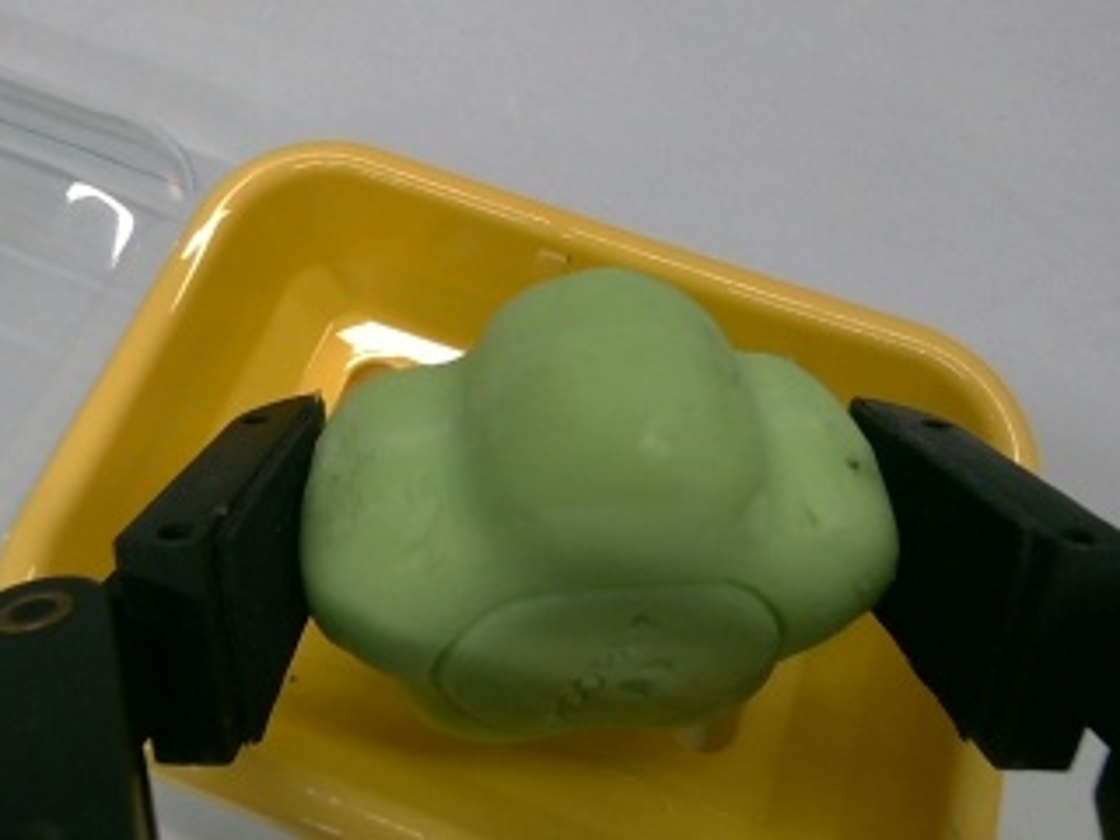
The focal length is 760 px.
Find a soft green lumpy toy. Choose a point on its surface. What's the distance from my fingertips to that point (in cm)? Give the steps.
Where the fingertips would meet: at (576, 478), depth ≈ 11.2 cm
Soft green lumpy toy: at (600, 509), depth ≈ 6.6 cm
Ahead = object depth - fingertip depth = 6.6 - 11.2 = -4.6 cm
Right of the fingertips ≈ -0.2 cm
Down from the fingertips ≈ -0.1 cm
Total distance = √(ahead² + right² + down²) = √((-4.6)² + (-0.2)² + (-0.1)²) = 4.6 cm
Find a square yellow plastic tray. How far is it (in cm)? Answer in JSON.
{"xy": [306, 246], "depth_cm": 12.8}
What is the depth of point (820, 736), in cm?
11.7
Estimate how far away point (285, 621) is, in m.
0.079
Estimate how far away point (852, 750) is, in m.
0.111
